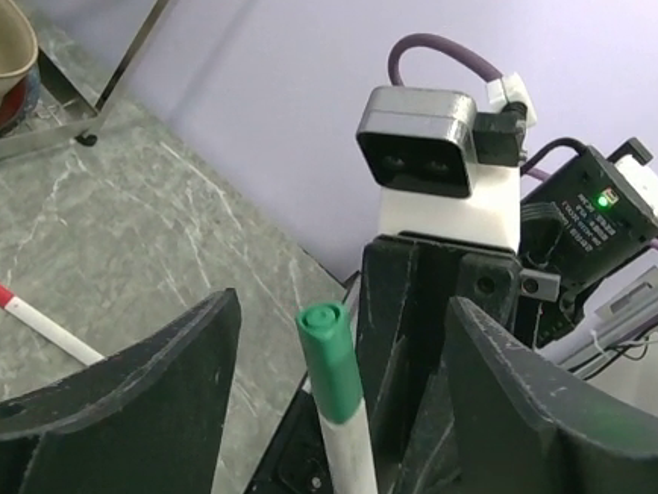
### I'm curious how wide the teal pen cap is.
1.1 cm

### distance camera the teal pen cap
13.5 cm

